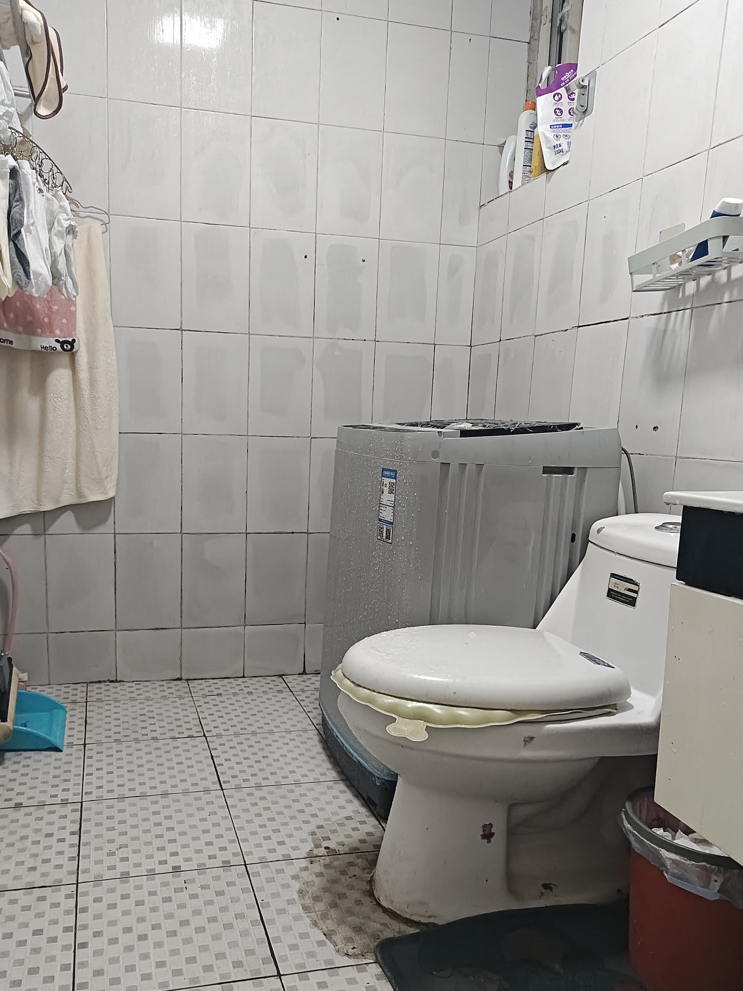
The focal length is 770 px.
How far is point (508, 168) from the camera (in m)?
2.298
